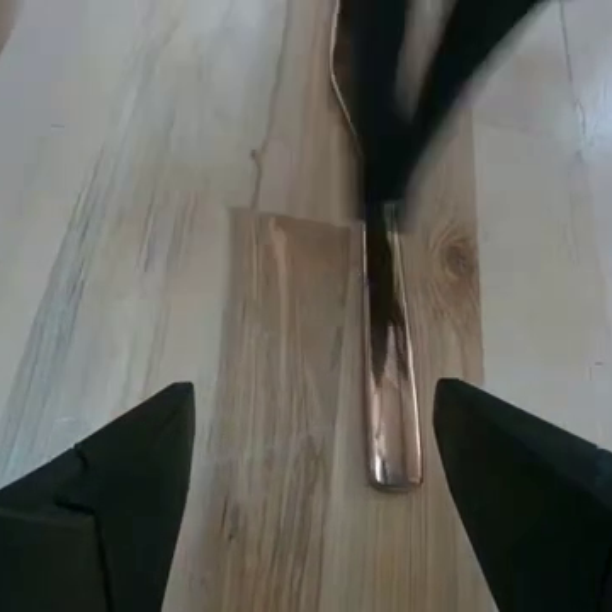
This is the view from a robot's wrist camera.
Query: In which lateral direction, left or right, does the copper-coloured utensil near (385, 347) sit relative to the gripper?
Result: right
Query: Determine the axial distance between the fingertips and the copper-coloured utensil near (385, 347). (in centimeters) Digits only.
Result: 5.7
